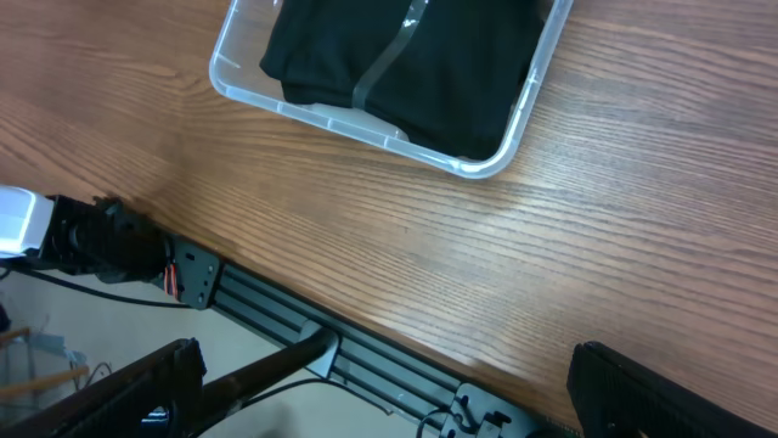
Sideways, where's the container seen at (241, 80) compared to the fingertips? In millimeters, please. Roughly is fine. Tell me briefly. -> 137mm left, more or less.
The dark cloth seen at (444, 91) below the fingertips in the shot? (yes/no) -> No.
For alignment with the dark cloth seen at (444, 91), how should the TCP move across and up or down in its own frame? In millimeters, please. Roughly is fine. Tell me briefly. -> That's 45mm right and 32mm up.
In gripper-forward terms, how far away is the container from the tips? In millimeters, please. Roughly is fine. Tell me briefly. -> 314mm from the fingertips.
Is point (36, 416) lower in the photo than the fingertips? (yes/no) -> Yes.
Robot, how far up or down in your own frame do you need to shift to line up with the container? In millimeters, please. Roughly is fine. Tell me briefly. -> Shift 35mm up to line up.
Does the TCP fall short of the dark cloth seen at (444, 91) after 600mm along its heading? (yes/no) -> No
